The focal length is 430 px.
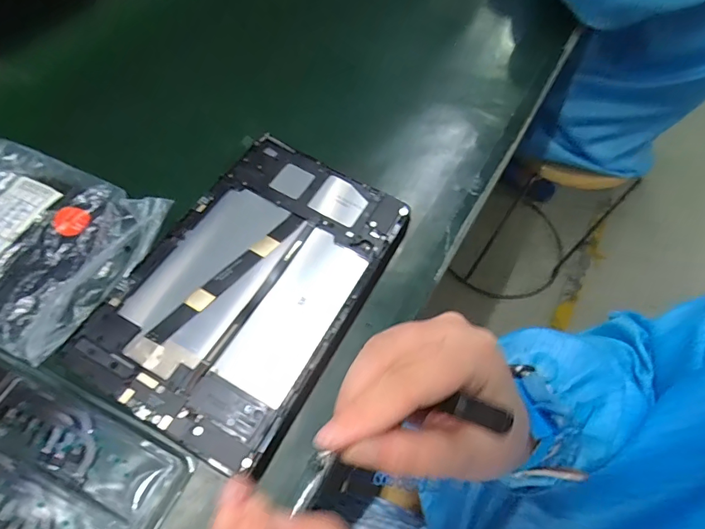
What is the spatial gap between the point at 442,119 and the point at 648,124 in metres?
0.51

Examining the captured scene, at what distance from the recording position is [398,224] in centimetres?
35.5

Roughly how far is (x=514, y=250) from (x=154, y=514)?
3.901 ft

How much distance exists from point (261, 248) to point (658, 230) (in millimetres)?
1482

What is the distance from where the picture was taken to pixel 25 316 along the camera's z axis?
1.013 ft

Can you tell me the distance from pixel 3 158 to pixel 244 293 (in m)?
0.25

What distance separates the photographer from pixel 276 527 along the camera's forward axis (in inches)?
5.46

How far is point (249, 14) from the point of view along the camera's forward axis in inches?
28.73

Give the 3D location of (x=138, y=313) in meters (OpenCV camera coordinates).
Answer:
(-0.149, 0.034, 0.300)

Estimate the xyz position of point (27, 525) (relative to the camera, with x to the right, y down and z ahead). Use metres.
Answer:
(-0.190, 0.153, 0.252)

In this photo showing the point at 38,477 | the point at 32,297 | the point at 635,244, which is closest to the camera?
the point at 38,477

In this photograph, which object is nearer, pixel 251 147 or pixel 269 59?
pixel 251 147

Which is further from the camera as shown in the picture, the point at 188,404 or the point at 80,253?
the point at 80,253

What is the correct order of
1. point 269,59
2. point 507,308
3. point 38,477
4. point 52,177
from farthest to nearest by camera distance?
point 507,308 → point 269,59 → point 52,177 → point 38,477

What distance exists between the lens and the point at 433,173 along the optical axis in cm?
42.1

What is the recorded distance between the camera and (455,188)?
416mm

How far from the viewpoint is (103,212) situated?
35.1 cm

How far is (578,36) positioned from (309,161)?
0.42m

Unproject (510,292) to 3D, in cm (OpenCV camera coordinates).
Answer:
(44.3, 7.9, 121.1)

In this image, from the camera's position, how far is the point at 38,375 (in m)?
0.29

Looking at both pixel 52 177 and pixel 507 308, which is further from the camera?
pixel 507 308

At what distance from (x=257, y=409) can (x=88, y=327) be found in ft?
0.42

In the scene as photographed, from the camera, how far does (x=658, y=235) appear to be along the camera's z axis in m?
1.38
